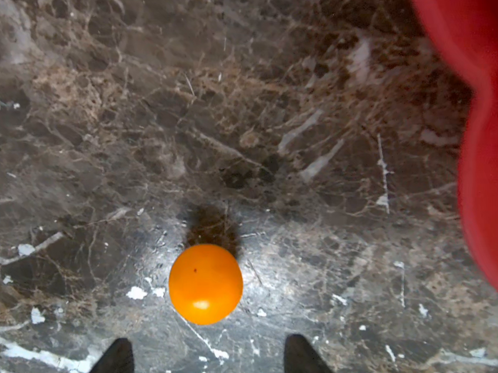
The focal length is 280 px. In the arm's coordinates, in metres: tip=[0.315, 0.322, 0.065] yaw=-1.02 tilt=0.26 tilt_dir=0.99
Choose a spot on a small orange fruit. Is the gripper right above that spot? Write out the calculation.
Small orange fruit: pixel (206, 279)
Spot straight below the gripper: (216, 309)
Offset right in the picture ~ -0.005 m
Offset up in the picture ~ 0.011 m
Picture right, in the arm's axes = (cos(yaw), sin(yaw)) = (cos(-1.02), sin(-1.02)) = (0.523, -0.852)
Picture up, in the arm's axes = (-sin(yaw), cos(yaw)) = (0.852, 0.523)
Move = offset right * picture right + offset up * picture up = -0.005 * (0.523, -0.852) + 0.011 * (0.852, 0.523) = (0.007, 0.010) m
Goal = tip + move = (0.315, 0.322) + (0.007, 0.010) = (0.322, 0.332) m
Distance to move = sqrt(0.007**2 + 0.010**2) = 0.012 m
Lined up (within 0.02 m)? 0.012 < 0.02, so yes
